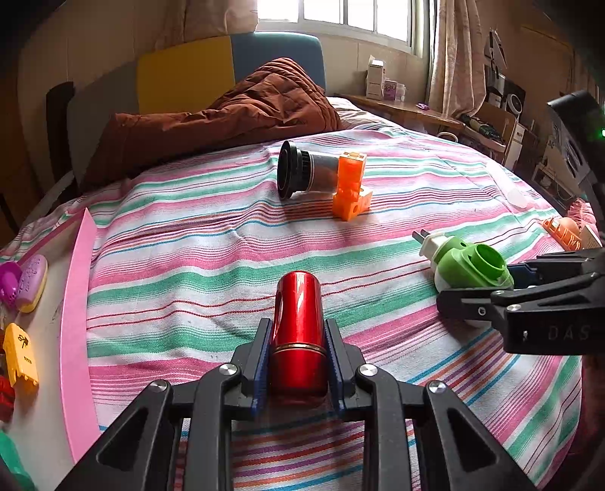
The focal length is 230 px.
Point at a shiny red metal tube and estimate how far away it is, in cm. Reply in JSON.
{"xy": [298, 298], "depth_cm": 11.6}
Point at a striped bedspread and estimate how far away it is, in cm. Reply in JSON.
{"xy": [188, 264], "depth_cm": 15.6}
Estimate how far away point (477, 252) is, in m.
0.11
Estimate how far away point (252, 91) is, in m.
0.40
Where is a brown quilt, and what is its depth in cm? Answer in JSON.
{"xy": [226, 113], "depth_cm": 30.2}
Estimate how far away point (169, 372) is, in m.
0.10
